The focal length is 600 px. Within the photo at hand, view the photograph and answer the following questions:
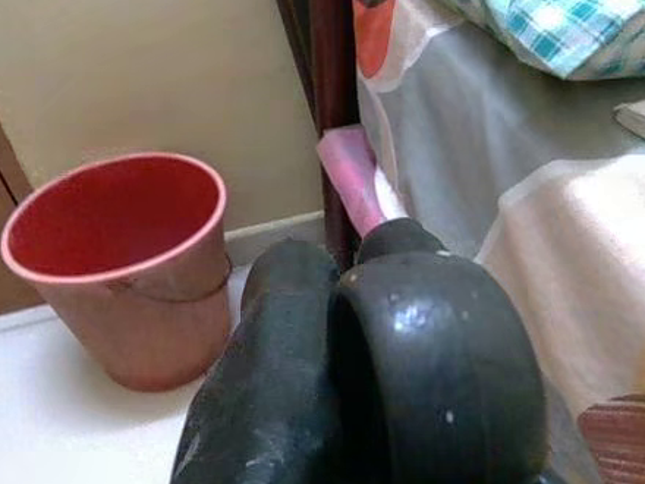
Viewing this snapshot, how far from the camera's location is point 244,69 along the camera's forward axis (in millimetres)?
850

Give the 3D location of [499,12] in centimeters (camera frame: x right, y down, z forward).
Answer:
(11.5, -15.0, 38.8)

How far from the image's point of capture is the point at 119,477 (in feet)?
2.715

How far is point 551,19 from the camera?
0.345 m

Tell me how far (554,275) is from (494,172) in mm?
92

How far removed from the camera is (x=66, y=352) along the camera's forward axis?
98.2 cm

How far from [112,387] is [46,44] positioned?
1.675ft

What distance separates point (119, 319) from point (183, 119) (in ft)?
1.006

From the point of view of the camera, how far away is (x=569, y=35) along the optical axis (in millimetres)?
337

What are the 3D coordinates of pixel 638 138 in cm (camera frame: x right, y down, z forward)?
(19.5, -6.4, 36.8)

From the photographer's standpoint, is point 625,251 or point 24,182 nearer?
point 625,251

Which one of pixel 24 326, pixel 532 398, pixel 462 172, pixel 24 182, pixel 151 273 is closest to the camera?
pixel 532 398

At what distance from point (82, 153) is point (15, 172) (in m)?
0.102

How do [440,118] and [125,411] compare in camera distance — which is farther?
[125,411]

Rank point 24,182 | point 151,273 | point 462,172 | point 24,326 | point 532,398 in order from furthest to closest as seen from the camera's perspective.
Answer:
1. point 24,326
2. point 24,182
3. point 151,273
4. point 462,172
5. point 532,398

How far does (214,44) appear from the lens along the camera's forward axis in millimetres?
819

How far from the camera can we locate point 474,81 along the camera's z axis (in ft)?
1.494

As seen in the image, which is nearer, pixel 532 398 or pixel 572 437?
pixel 532 398

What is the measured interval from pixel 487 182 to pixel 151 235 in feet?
2.088

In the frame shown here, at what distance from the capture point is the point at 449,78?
484mm

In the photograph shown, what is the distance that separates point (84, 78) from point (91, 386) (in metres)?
0.468

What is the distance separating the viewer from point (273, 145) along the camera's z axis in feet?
3.096

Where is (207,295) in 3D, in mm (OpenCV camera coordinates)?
(-161, 74, 838)
